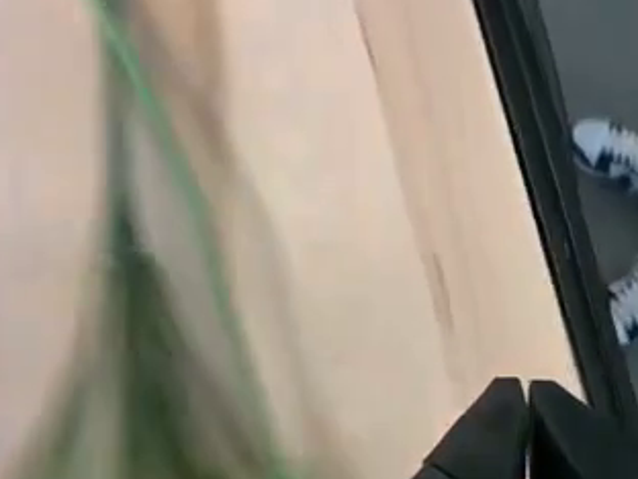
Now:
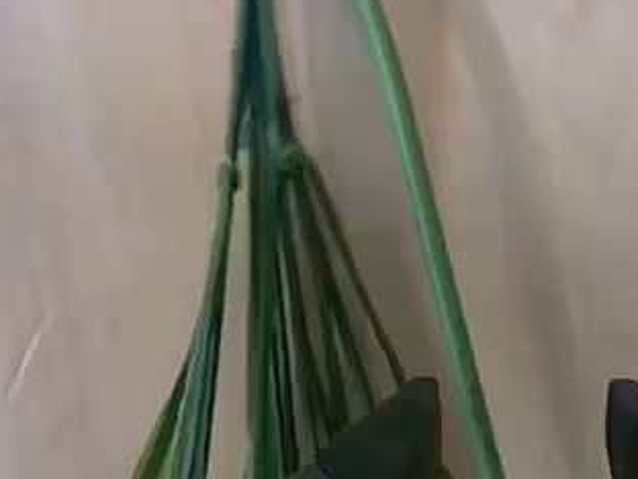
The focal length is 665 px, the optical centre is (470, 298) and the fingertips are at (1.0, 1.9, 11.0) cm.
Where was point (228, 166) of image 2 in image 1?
[106, 263]
